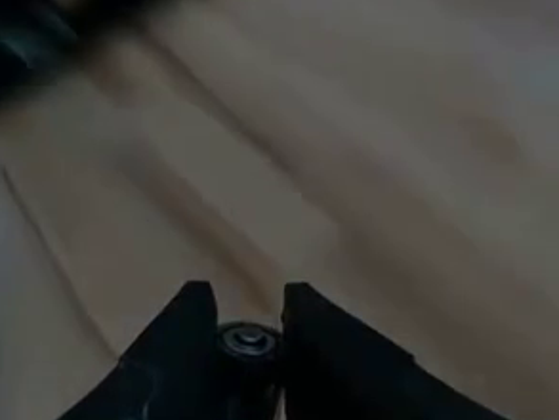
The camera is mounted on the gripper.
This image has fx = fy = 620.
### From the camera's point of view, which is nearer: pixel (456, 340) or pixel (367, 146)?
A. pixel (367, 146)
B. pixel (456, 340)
B

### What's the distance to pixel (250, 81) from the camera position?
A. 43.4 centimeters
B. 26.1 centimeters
A

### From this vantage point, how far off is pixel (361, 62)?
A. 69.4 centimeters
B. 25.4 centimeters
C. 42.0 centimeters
C

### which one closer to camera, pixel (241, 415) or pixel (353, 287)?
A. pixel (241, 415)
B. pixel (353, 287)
A

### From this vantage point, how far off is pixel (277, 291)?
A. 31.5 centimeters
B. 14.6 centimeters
A

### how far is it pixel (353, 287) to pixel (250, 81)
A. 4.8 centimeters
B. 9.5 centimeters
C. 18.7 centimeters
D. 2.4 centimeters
C

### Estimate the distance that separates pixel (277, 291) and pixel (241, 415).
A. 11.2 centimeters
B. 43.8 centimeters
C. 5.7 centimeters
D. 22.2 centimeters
D

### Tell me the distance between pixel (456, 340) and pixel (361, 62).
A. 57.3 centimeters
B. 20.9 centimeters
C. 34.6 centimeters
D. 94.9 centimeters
B

